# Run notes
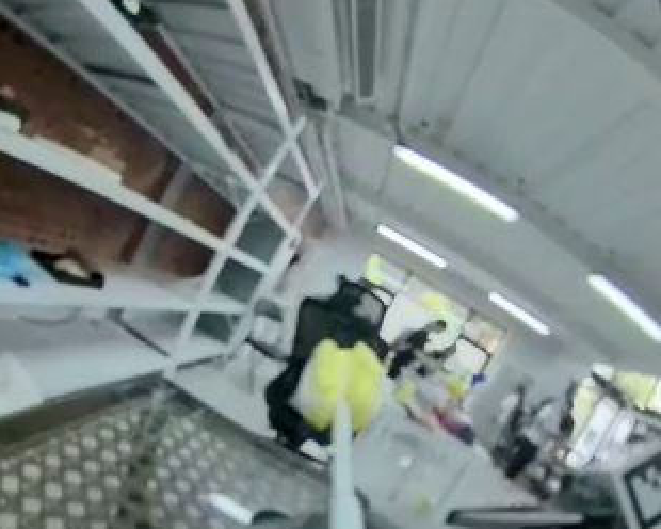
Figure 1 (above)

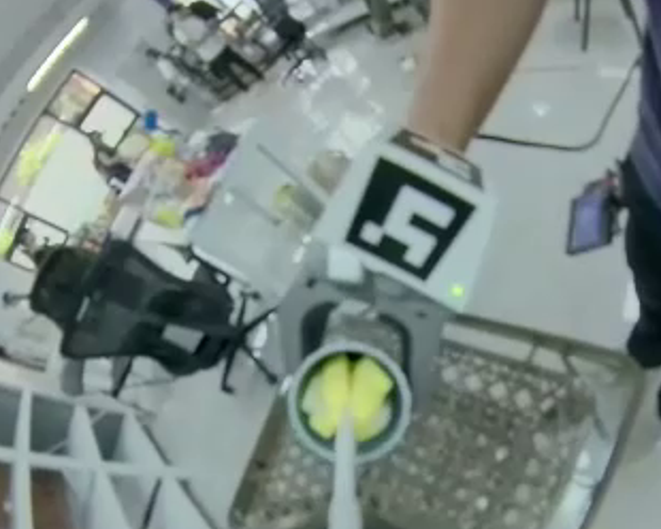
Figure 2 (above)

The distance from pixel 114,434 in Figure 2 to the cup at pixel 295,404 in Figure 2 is 9.4 feet.
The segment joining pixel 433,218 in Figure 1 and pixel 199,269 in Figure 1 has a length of 10.6 feet.
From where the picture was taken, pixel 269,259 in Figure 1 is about 9.7 feet away.
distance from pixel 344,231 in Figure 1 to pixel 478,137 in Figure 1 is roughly 12.3 feet
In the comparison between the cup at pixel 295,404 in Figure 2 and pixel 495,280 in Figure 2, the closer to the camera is the cup at pixel 295,404 in Figure 2.
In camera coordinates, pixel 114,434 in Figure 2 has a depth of 6.9 feet.
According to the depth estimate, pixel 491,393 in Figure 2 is 1.4 feet from the camera.
